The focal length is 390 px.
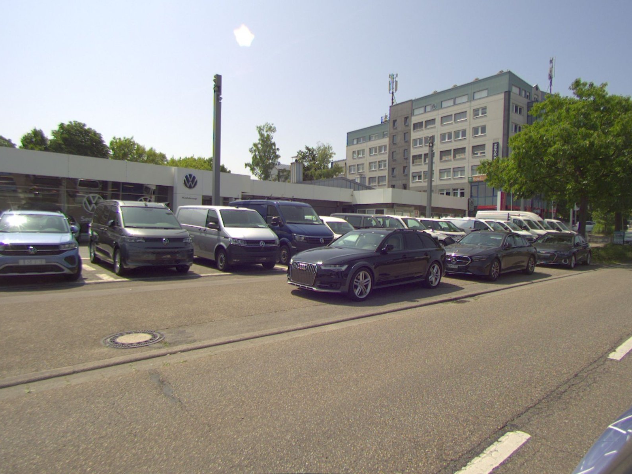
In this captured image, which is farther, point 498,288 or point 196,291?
point 498,288

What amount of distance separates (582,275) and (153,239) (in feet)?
46.7

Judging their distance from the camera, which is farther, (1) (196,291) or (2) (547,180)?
(2) (547,180)

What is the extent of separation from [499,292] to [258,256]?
6.59 meters

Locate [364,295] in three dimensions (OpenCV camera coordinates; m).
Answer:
(1.01, 1.18, 8.29)

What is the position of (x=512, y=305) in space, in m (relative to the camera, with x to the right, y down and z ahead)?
(4.11, 1.37, 8.31)

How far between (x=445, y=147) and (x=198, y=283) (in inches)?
2607

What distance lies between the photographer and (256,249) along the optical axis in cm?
1156

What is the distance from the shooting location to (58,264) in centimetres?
828

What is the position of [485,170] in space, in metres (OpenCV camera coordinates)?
(11.07, -4.22, 25.89)

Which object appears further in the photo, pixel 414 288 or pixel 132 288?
pixel 414 288

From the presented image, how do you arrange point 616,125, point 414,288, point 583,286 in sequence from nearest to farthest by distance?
point 414,288 < point 583,286 < point 616,125

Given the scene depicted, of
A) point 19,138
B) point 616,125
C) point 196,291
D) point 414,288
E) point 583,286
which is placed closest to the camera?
point 196,291

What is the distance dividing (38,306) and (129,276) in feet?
11.0

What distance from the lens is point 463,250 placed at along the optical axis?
12109 millimetres

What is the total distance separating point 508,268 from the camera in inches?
514

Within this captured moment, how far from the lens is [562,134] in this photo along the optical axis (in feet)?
61.3

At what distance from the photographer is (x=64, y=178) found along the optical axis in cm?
2078

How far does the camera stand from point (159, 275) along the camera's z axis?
10284mm

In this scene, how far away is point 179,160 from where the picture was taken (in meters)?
73.0

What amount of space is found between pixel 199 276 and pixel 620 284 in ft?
39.8

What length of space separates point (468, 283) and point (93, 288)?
9.46m

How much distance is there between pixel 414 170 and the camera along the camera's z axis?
72.3 metres
